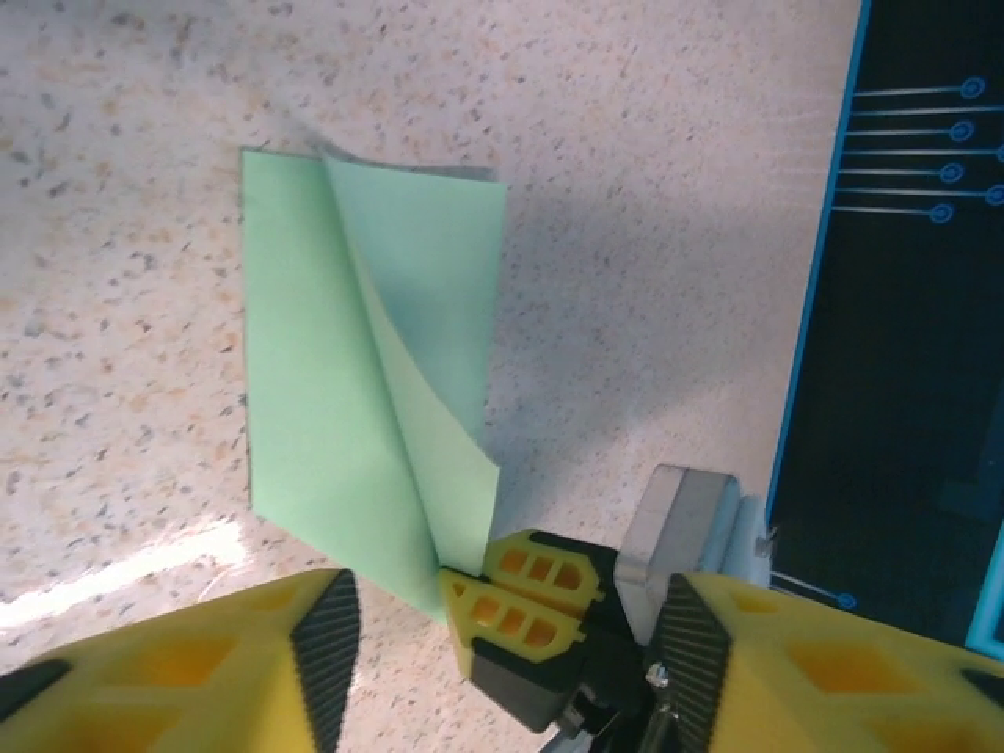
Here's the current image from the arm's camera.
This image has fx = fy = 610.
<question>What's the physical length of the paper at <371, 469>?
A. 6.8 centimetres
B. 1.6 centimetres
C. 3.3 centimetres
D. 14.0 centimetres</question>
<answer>D. 14.0 centimetres</answer>
